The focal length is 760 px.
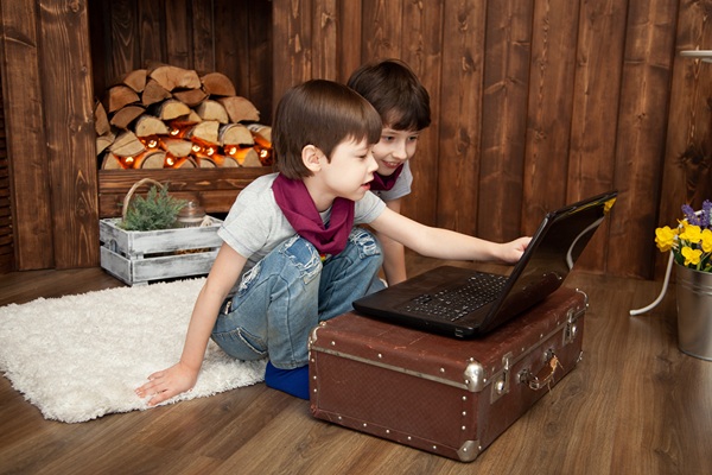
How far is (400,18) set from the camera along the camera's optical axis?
285 centimetres

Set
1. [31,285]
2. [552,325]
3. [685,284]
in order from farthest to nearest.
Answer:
[31,285] > [685,284] > [552,325]

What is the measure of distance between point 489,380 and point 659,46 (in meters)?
1.62

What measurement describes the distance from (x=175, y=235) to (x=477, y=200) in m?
1.11

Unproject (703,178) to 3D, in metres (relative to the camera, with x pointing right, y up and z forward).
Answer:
(1.14, 0.19, 2.48)

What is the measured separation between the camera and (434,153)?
9.42 ft

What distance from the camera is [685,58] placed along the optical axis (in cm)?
241

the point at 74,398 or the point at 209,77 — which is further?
the point at 209,77

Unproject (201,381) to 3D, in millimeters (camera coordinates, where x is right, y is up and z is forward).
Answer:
(-337, -314, 1651)

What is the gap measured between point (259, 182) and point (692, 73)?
1.55 meters

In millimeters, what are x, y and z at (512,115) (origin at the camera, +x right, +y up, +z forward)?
(561, 437, 2727)

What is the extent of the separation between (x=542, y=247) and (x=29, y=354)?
3.98 feet

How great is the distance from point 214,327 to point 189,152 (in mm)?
1341

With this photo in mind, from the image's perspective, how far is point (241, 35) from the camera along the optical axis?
3.18 metres

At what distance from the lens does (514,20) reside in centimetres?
267

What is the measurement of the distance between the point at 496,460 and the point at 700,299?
79cm

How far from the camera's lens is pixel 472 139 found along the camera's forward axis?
9.19 ft

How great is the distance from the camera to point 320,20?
2855 millimetres

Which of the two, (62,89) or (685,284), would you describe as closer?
(685,284)

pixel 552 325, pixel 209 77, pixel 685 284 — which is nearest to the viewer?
pixel 552 325

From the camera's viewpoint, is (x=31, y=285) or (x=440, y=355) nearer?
(x=440, y=355)

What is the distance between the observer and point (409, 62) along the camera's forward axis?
9.39ft

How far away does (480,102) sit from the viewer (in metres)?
2.78
